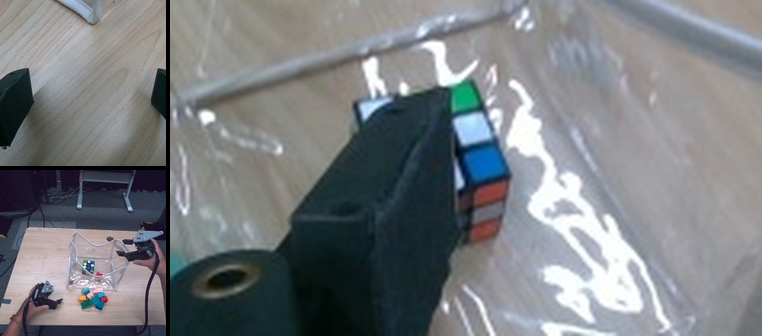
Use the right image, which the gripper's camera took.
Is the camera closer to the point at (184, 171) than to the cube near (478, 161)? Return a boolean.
False
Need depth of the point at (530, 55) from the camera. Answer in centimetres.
Maybe 40.2cm.
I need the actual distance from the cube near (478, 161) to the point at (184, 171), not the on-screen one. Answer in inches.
Looks like 5.7in.
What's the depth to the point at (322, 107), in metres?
0.375m.
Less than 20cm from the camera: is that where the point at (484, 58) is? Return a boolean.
False
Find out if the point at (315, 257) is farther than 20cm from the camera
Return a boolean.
False
